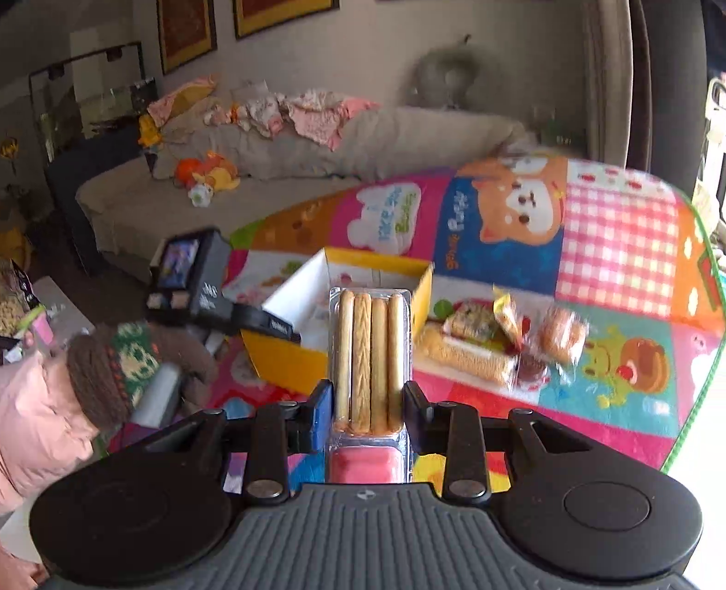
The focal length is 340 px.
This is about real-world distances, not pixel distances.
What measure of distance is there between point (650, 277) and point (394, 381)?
0.484 meters

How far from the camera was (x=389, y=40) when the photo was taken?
1130mm

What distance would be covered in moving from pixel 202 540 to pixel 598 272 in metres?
0.527

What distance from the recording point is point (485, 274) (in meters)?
0.497

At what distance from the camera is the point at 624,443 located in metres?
0.259

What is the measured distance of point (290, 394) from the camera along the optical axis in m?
0.372

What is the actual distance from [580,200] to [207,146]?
1819 millimetres

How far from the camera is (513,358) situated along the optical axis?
0.364m

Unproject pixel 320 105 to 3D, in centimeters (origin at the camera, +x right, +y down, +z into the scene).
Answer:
(-17.0, -75.6, 121.8)

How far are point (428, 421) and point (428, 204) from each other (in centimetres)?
49.8

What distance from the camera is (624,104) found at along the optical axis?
0.517 metres

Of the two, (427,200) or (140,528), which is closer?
(140,528)

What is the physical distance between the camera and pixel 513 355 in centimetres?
37.6

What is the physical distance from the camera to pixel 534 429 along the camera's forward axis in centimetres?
7.8

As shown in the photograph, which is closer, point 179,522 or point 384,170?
point 179,522

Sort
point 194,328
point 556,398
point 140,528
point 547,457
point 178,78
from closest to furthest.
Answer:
1. point 140,528
2. point 547,457
3. point 194,328
4. point 556,398
5. point 178,78

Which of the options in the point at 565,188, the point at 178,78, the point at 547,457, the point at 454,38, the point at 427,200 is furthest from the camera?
the point at 178,78

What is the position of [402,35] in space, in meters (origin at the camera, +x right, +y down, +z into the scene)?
(0.156, -1.053, 1.091)

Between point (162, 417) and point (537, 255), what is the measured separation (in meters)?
0.507

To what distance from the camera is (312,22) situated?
4.013ft

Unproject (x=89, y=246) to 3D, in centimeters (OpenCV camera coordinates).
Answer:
(-182.7, -34.0, 174.1)

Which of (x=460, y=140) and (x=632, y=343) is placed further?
(x=460, y=140)

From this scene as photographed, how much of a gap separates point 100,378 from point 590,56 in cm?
110.4
